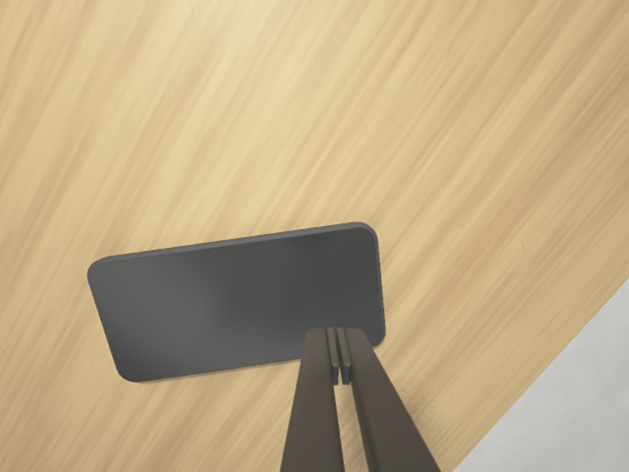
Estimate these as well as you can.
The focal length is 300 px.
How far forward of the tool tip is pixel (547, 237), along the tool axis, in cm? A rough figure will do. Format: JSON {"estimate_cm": 8}
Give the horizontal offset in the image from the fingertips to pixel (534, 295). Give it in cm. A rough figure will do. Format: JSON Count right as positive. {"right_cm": 12}
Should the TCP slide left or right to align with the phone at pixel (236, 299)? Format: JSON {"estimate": "left"}
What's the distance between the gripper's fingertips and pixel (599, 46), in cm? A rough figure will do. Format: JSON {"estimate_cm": 19}
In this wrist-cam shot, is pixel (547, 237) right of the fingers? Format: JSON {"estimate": true}
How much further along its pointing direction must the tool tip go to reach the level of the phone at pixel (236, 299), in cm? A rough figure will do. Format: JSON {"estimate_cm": 6}
